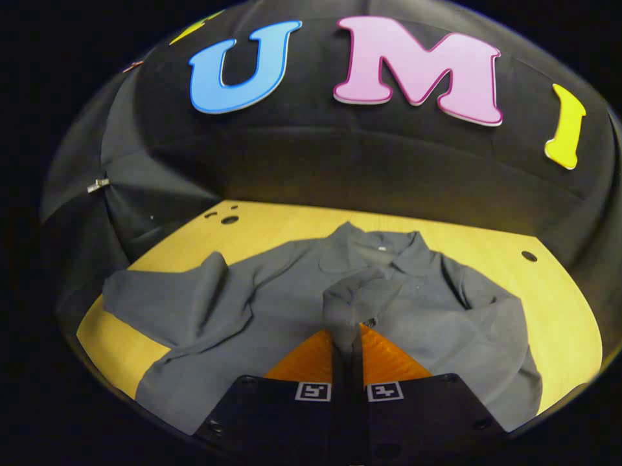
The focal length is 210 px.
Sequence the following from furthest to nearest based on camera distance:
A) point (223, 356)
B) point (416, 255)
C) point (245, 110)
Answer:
point (245, 110) > point (416, 255) > point (223, 356)

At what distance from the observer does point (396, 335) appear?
0.730 feet

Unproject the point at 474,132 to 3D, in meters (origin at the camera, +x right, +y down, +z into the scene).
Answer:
(0.335, -0.254, 0.289)

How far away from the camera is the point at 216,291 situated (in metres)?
0.291

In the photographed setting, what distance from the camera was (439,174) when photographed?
0.401 m

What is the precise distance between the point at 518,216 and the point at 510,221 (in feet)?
0.110

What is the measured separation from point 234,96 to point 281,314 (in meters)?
0.529

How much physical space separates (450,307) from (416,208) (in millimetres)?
330

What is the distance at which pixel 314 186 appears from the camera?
0.545 metres

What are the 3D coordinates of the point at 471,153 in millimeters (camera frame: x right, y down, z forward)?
(347, -209, 329)

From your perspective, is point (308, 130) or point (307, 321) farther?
point (308, 130)

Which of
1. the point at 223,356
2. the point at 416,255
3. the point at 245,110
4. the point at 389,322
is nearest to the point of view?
the point at 223,356

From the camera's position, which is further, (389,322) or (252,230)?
(252,230)

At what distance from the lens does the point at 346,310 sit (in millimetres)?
138

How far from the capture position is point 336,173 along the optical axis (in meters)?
0.491

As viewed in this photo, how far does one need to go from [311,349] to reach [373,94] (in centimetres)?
46.0

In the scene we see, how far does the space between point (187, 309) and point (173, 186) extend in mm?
539

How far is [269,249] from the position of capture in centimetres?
42.2

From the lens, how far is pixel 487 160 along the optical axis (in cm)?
32.0

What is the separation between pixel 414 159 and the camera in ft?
1.306

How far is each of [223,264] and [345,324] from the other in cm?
26.5

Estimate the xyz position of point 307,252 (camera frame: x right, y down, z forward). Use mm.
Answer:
(-7, 44, 410)

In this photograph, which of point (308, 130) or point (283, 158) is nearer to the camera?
point (308, 130)
